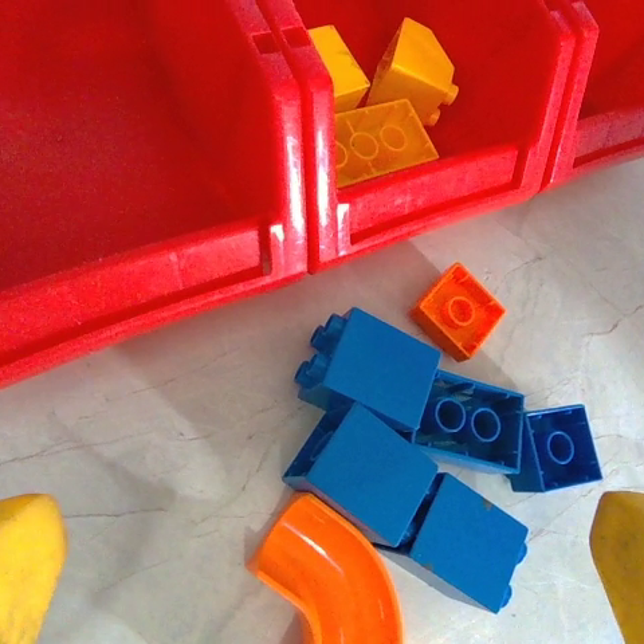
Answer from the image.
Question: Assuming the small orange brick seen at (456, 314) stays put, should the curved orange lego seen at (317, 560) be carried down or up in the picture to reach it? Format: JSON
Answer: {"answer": "up"}

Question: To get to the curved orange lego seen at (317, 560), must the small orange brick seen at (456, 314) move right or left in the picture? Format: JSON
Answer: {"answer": "left"}

